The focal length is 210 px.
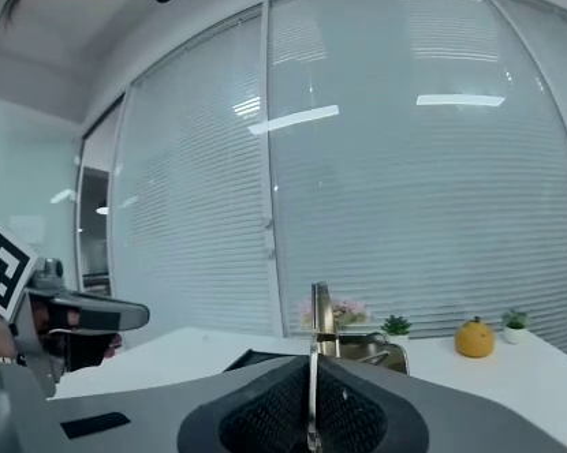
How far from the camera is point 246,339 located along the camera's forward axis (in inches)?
24.43

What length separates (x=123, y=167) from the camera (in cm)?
117.4

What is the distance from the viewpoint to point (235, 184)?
2.448ft

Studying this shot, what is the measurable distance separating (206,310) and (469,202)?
0.970m

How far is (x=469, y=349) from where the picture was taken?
30.2 centimetres

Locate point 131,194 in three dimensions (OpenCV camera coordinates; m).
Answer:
(-0.879, -0.205, 1.083)

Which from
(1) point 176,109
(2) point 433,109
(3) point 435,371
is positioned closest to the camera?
(3) point 435,371

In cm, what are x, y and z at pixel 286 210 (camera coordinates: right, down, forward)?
(0.8, -5.1, 65.9)

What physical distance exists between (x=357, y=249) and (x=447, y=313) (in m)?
0.322

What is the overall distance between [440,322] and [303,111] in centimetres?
79.4

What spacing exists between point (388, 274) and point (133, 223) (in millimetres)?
1267

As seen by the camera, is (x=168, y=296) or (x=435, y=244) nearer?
(x=435, y=244)

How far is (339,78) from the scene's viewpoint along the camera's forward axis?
0.638m

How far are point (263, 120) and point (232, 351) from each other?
2.545 ft

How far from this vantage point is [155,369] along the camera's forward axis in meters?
0.429

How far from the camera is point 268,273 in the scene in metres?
0.646

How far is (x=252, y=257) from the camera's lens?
0.687 m

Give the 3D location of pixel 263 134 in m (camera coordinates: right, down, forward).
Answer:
(-0.076, -0.328, 0.717)

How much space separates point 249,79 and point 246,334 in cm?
100.0

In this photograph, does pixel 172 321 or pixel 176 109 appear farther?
pixel 176 109

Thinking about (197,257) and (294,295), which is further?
(197,257)

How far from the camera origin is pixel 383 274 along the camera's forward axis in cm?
51.9

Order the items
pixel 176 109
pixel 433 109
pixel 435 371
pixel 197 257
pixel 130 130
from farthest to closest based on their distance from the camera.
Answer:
pixel 130 130 → pixel 176 109 → pixel 197 257 → pixel 433 109 → pixel 435 371
